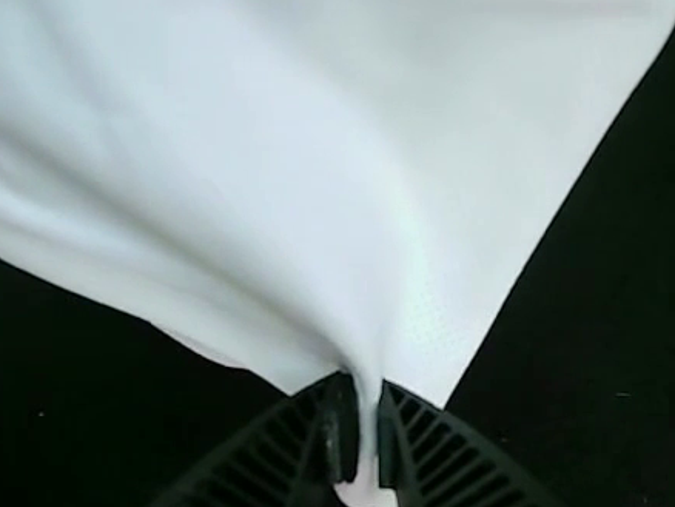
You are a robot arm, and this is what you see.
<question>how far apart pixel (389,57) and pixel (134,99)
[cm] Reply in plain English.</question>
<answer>Around 4.5 cm, point to point.</answer>
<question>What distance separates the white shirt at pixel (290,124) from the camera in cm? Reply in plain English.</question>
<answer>Looks like 13.0 cm.</answer>
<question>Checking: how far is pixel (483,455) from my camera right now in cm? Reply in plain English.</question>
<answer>About 10.3 cm.</answer>
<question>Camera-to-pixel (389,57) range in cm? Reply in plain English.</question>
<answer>Looks like 12.6 cm.</answer>
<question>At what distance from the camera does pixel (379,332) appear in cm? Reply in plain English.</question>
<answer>Looks like 13.9 cm.</answer>
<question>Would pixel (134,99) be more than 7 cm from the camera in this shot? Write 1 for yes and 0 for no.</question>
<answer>1</answer>
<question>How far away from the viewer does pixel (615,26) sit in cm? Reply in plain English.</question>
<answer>I'd say 12.1 cm.</answer>
